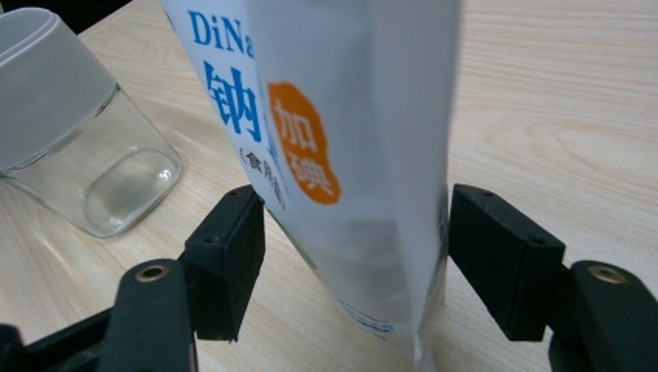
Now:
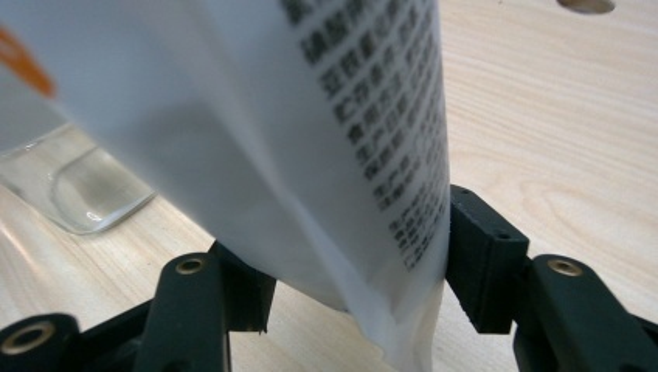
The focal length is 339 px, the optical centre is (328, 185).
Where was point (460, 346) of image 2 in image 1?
[465, 300]
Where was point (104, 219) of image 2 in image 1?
[123, 221]
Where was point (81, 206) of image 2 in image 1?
[105, 214]
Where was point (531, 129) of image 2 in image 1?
[537, 70]
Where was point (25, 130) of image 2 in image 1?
[31, 142]
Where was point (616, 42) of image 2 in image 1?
out of view
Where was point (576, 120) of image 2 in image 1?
[590, 51]
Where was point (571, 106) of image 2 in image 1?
[584, 38]
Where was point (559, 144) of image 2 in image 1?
[570, 80]
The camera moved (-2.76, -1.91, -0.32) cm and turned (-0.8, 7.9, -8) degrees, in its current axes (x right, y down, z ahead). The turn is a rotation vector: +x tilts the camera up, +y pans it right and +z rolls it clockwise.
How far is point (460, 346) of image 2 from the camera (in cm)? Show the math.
Same point in image 1: (465, 300)
Lens distortion: small
With the camera's turn undone = (465, 300) rotated by (0.8, -7.9, 8) degrees = (397, 304)
Shift in x = 397 - 460 = -63 px
Pixels from centre = 397 - 328 = 69 px
Depth = (focal length * move right - pixels from centre * move ahead) / shift = (339 * (-2.76) - 69 * (-0.32)) / (-63) = (-935.64 - (-22.08)) / (-63) = -913.56 / (-63) = 14.5 cm
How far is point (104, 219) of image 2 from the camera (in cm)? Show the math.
Same point in image 1: (123, 221)
Lens distortion: small
With the camera's turn undone = (123, 221) rotated by (0.8, -7.9, 8) degrees = (50, 184)
Shift in x = 50 - 104 = -54 px
Pixels from centre = 50 - 328 = -278 px
Depth = (focal length * move right - pixels from centre * move ahead) / shift = (339 * (-2.76) - (-278) * (-0.32)) / (-54) = (-935.64 - 88.96) / (-54) = -1024.6 / (-54) = 19.0 cm
